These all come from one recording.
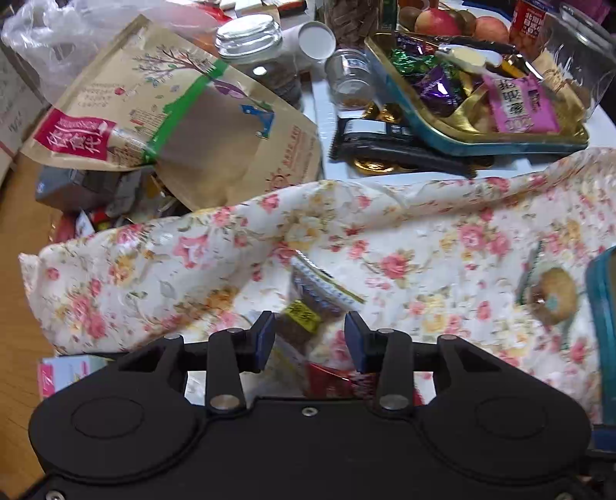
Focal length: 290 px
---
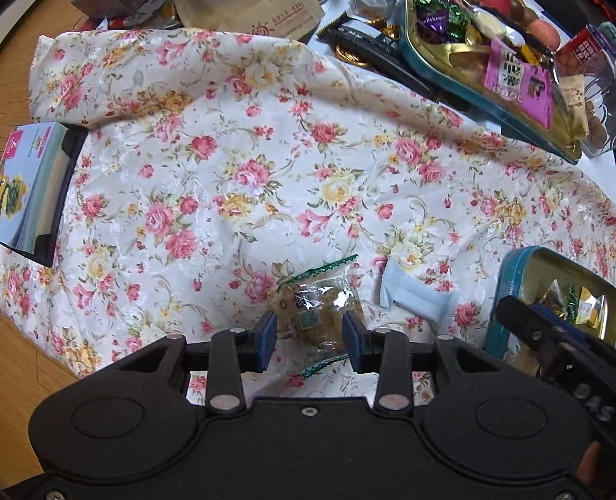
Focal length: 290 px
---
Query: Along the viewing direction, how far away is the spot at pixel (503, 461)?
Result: 1.4 in
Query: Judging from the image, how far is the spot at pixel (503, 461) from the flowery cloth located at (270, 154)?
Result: 9.7 in
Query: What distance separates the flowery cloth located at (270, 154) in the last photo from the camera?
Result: 9.3 in
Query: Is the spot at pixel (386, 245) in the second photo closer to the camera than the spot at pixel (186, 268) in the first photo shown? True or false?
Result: false
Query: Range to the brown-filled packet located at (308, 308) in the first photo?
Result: 7.4 in
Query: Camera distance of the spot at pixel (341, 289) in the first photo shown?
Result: 8.1 in
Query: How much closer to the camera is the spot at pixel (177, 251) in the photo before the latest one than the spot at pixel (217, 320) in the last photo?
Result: 1.6 in
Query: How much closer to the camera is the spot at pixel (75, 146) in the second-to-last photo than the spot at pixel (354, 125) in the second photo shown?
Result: 4.0 in
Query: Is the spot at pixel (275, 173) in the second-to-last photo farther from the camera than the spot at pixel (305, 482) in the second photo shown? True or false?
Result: true
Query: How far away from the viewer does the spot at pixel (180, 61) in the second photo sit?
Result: 7.0 in
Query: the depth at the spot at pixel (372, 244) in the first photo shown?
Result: 9.3 in
